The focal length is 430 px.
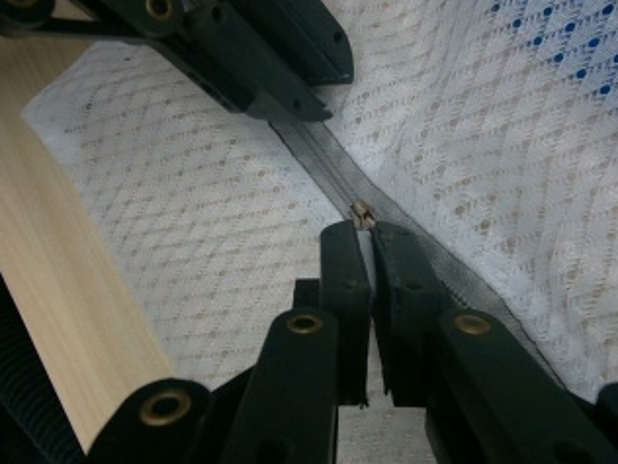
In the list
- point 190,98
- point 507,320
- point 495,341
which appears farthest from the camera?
point 190,98

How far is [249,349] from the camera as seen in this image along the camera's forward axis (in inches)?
4.81

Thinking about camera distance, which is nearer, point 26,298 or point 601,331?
point 601,331

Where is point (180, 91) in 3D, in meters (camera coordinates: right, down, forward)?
(-0.042, -0.047, 0.143)

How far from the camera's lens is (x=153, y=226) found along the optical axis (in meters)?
0.139

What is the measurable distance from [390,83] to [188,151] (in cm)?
6.7

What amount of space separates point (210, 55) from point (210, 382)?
0.290 ft

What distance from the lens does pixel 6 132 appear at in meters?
0.167

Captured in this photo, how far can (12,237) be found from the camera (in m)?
0.157

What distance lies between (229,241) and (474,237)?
6.9cm

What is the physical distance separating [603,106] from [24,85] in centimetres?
19.7

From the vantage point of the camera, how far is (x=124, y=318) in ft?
0.453

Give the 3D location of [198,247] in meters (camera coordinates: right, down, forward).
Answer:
(-0.034, 0.005, 0.132)

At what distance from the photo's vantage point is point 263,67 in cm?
10.4

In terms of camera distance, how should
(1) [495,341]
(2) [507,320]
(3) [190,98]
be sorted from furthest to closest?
1. (3) [190,98]
2. (2) [507,320]
3. (1) [495,341]

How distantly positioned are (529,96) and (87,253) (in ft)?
0.473

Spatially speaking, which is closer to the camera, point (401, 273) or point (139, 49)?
point (401, 273)

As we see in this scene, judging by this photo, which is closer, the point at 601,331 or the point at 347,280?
the point at 347,280

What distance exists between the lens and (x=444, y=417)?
2.57 inches

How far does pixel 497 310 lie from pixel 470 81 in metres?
0.062

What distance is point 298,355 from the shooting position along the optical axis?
0.061 m

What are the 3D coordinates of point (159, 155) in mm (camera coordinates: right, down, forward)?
(-49, -25, 142)

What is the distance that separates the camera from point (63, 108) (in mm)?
159
